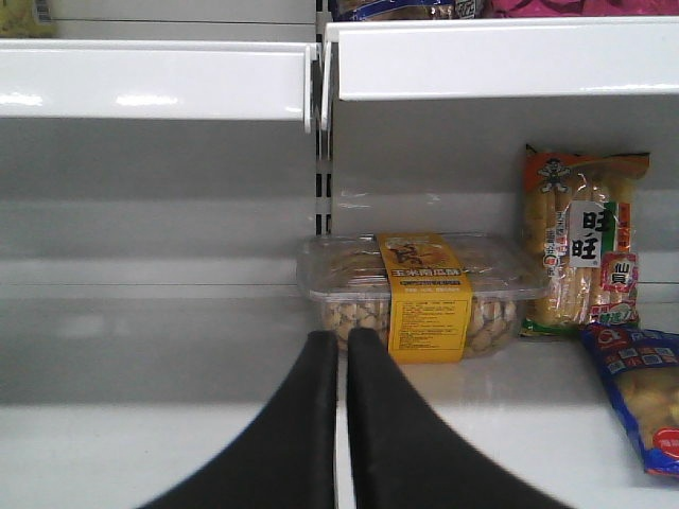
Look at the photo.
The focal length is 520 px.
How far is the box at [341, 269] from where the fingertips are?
about 15.5 in

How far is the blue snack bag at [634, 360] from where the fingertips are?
about 17.2 in

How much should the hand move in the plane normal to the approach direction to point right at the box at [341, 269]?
0.2 in to the right; 5.7 in down

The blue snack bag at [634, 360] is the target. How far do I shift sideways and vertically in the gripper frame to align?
10.3 in to the right; 7.7 in down

